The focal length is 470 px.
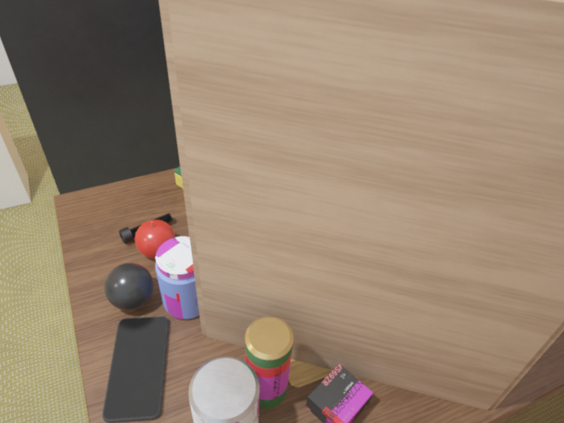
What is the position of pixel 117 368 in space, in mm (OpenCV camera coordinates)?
(-213, 202, 612)

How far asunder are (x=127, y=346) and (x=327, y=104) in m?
0.45

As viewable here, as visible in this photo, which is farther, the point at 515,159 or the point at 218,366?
the point at 218,366

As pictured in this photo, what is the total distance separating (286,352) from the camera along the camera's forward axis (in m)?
0.51

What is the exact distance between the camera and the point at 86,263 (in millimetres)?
739

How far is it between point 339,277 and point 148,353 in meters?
0.30

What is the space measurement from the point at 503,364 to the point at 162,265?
423mm

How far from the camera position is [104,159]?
3.437 ft

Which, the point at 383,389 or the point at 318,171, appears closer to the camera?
the point at 318,171

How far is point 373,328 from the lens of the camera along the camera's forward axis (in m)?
0.55

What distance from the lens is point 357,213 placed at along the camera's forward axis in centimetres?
43.0

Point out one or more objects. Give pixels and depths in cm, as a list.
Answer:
- box (338, 398): 57.5 cm
- ball (129, 286): 64.1 cm
- can (270, 358): 50.0 cm

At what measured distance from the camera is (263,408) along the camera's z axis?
58.6cm

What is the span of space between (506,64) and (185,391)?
1.689 ft

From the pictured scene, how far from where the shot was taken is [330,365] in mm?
626

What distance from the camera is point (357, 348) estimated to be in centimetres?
58.2

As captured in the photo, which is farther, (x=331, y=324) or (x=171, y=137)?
(x=171, y=137)

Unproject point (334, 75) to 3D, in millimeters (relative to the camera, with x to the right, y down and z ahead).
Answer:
(38, -99, 344)
